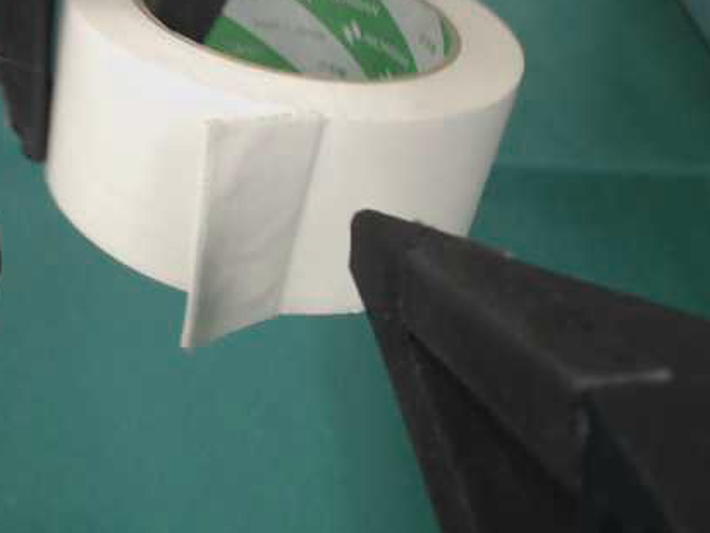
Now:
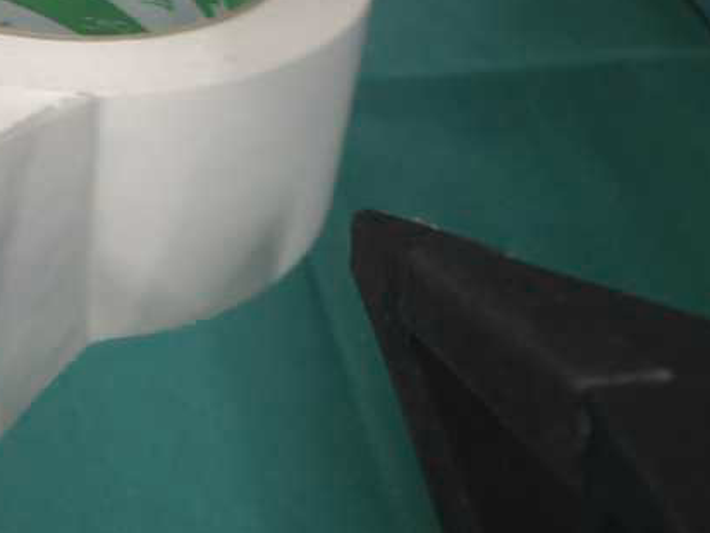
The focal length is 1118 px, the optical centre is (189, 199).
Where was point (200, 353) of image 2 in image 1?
[312, 371]
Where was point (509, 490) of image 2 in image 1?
on the gripper
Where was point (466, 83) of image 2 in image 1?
[557, 178]
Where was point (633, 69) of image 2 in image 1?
[707, 185]
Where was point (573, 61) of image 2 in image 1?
[653, 171]
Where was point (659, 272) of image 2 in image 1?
out of view
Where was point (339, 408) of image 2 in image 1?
hidden
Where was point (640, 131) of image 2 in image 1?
[709, 239]
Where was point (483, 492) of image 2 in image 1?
on the gripper
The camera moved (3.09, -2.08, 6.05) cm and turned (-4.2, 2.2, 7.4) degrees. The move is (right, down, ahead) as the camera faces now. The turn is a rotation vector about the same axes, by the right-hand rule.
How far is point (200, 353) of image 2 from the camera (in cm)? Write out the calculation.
In image 1: (312, 371)
Lens distortion: small
With the camera's turn undone = (312, 371) rotated by (4.2, -2.2, -7.4) degrees = (284, 273)
Shift in x = 284 - 200 = 84 px
Pixels from centre = 284 - 189 = 95 px
Depth = (focal length * move right - pixels from centre * move ahead) / shift = (1118 * 3.09 - 95 * 6.05) / 84 = (3454.62 - 574.75) / 84 = 2879.87 / 84 = 34.3 cm
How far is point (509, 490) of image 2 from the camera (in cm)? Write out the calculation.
In image 1: it moves with the camera, so can't triangulate
Depth: about 12.2 cm
